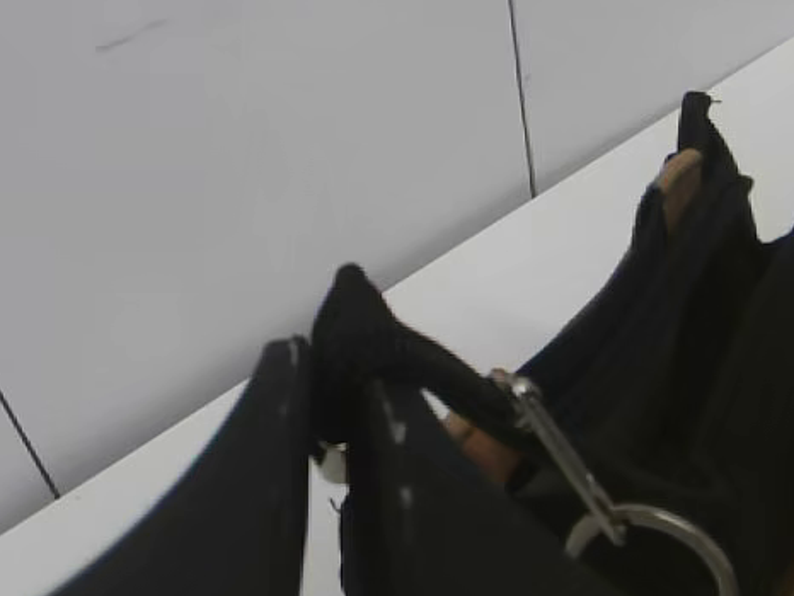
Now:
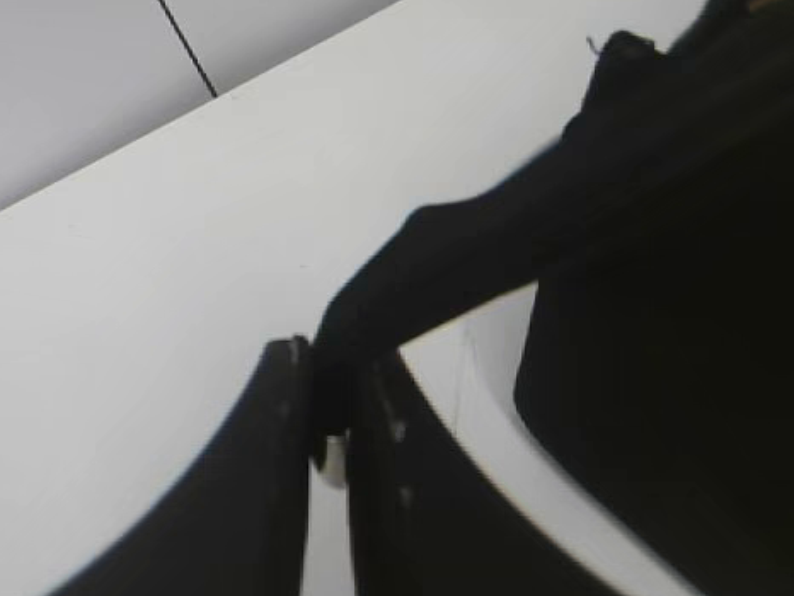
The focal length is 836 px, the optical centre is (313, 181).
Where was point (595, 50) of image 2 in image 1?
hidden
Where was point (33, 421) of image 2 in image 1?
out of view
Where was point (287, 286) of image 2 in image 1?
out of view
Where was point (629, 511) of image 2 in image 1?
out of view
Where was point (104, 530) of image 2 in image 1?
out of view
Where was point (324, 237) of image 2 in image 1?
out of view
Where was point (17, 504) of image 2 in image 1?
out of view
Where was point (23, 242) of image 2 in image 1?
out of view
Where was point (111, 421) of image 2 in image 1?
out of view
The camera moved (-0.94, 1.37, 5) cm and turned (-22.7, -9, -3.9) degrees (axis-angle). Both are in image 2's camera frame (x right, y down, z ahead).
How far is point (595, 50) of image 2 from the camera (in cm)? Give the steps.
In image 1: hidden, so can't triangulate
Depth by eye ~ 40.9 cm
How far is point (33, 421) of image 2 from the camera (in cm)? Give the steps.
In image 1: out of view, so can't triangulate
Depth by eye ~ 37.4 cm
